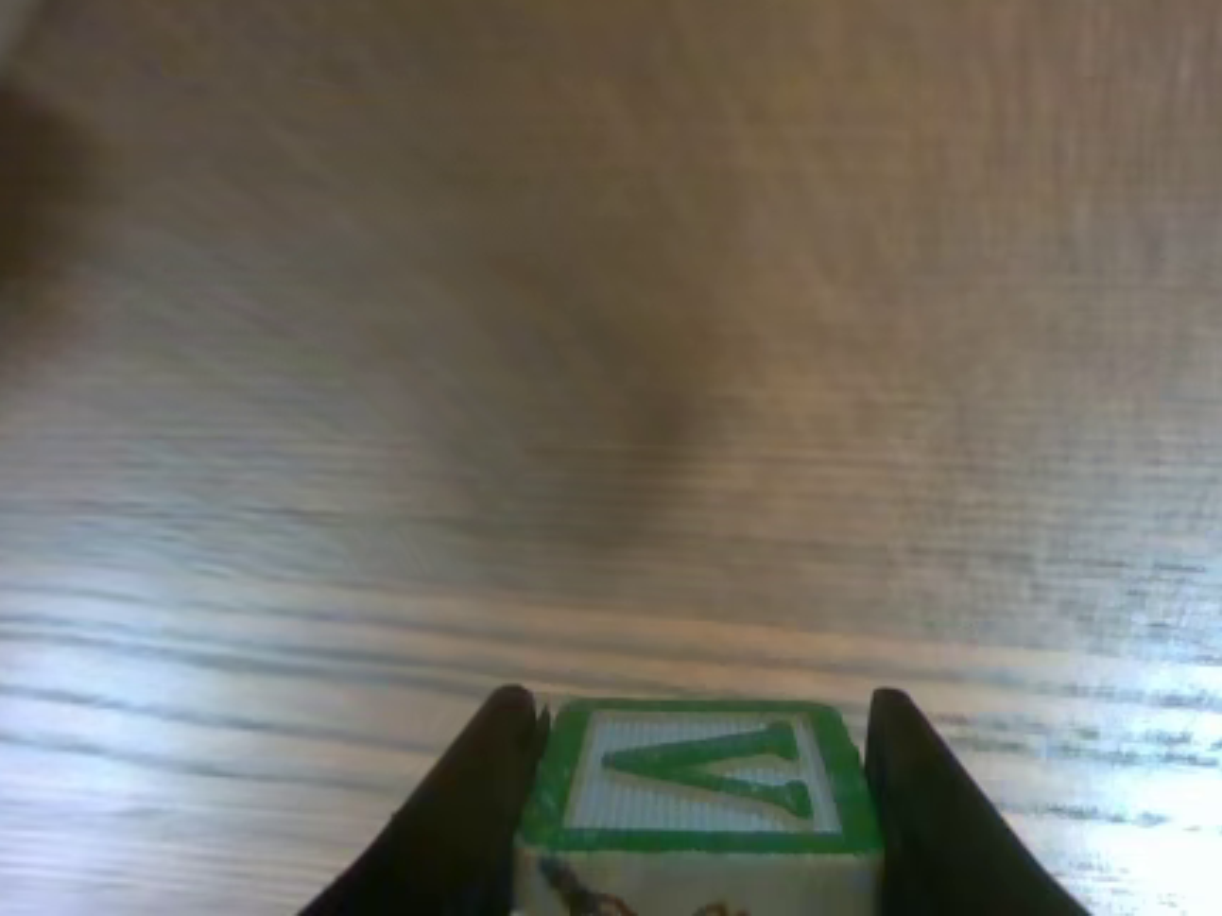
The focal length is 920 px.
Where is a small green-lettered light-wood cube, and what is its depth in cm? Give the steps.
Pixel: (696, 815)
Opposite edges: (528, 808), (871, 808)
Size in the image = 871 - 528 = 343 px
Physical size ≈ 2.7 cm
Depth = focal length * physical size / size in the image = 920 * 2.7 / 343 = 7.2 cm
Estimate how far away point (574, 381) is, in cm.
12.9
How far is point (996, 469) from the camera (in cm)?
12.4
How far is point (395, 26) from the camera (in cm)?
12.1
